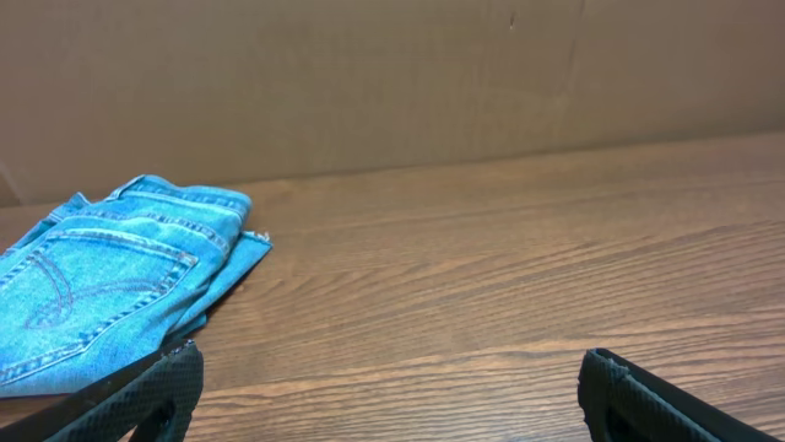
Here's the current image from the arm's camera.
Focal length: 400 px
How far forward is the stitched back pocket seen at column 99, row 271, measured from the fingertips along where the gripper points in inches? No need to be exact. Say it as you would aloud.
Eight inches
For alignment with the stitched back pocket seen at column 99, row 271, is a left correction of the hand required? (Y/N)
Y
